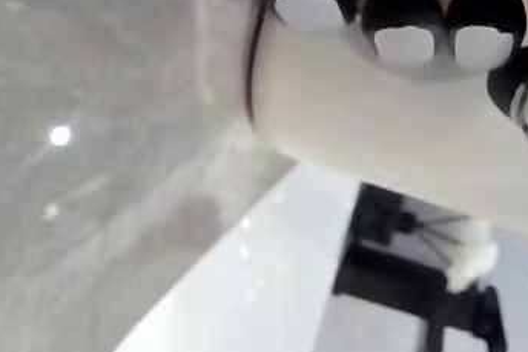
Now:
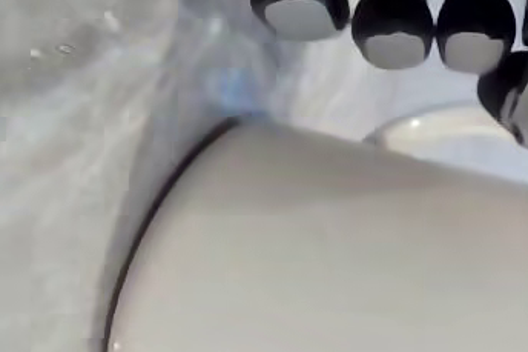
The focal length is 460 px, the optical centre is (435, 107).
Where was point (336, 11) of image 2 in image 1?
on the gripper
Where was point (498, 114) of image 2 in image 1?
on the gripper
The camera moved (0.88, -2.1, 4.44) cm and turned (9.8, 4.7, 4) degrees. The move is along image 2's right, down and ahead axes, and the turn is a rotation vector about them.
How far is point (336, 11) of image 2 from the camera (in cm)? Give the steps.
In image 1: it moves with the camera, so can't triangulate
Estimated depth ~ 10.8 cm
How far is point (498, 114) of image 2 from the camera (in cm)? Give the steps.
In image 1: it moves with the camera, so can't triangulate
Estimated depth ~ 11.8 cm
